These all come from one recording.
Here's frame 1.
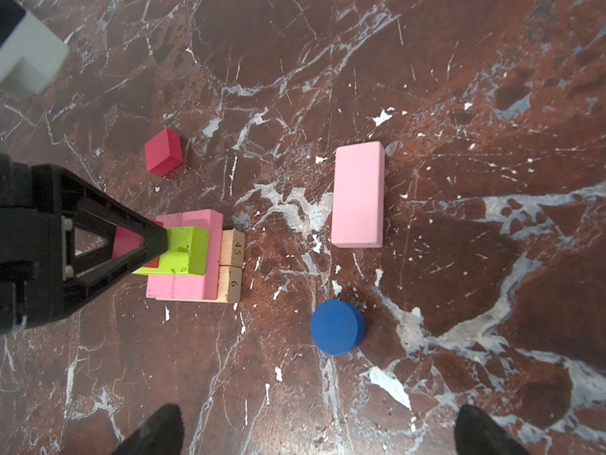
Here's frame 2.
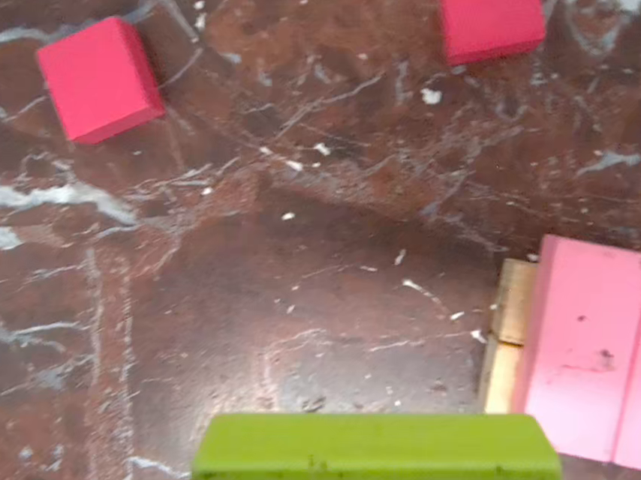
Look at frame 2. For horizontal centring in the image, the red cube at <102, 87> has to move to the right.
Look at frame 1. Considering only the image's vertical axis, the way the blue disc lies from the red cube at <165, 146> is down.
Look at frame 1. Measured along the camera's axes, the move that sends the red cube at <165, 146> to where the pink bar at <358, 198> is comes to 6 inches to the right, 2 inches down and 4 inches back.
